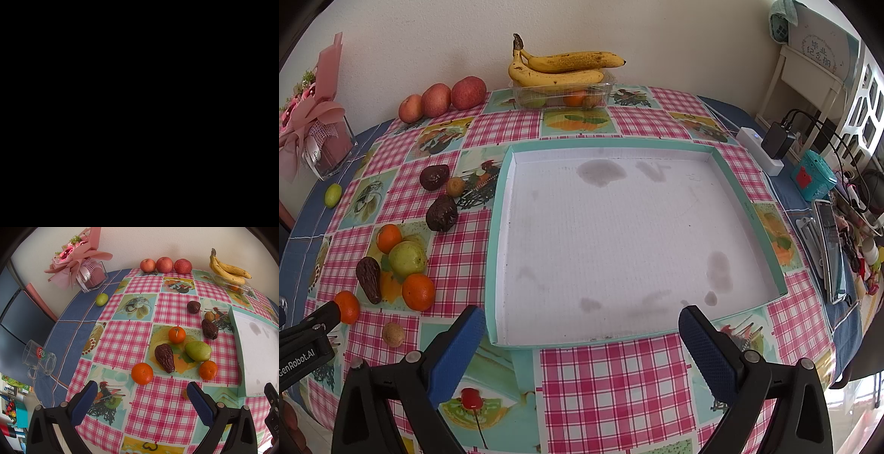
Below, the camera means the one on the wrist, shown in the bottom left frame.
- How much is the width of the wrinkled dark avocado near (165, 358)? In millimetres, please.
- 29 mm.
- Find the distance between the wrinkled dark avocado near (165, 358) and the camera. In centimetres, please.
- 18.3 cm.
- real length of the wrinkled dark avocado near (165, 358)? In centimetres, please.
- 5.3 cm.
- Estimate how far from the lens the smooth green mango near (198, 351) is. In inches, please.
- 6.6 in.
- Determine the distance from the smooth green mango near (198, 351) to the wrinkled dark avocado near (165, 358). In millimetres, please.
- 61 mm.
